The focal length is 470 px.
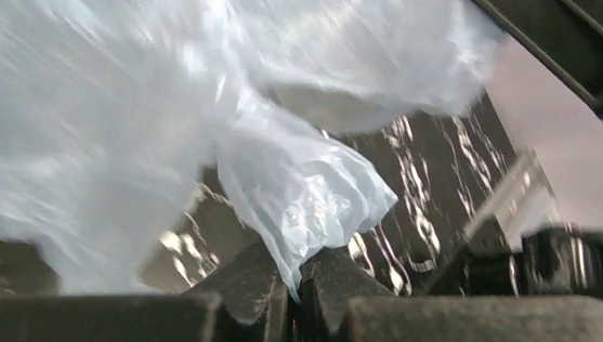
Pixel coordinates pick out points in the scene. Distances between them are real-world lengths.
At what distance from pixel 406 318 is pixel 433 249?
49.4 centimetres

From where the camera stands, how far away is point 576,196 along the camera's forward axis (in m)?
0.717

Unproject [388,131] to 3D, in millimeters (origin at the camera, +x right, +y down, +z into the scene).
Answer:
(93, -43, 501)

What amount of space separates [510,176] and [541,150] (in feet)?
0.313

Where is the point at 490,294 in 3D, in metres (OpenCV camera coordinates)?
(0.199, 0.130, 0.491)

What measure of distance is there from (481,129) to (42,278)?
1.815ft

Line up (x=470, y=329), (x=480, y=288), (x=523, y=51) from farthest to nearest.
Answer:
(x=523, y=51) > (x=480, y=288) > (x=470, y=329)

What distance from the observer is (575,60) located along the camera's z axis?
0.649ft

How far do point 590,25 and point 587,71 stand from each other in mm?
19

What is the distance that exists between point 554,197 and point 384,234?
0.425m

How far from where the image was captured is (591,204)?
705 millimetres

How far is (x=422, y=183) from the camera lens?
0.517 metres

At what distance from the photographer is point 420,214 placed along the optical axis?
0.501m

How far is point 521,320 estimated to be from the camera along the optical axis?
0.033m

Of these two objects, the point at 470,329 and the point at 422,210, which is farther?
the point at 422,210

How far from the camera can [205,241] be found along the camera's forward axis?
1.086 feet

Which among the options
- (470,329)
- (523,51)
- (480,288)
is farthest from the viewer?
(523,51)

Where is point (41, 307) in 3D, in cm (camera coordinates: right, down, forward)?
(-1.8, 1.0, 3.3)

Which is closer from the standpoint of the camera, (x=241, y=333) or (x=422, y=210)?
(x=241, y=333)

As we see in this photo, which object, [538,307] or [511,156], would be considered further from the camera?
[511,156]

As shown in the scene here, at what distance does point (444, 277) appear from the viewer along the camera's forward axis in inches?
19.52

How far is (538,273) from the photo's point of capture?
438 mm

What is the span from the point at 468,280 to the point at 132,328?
523 millimetres
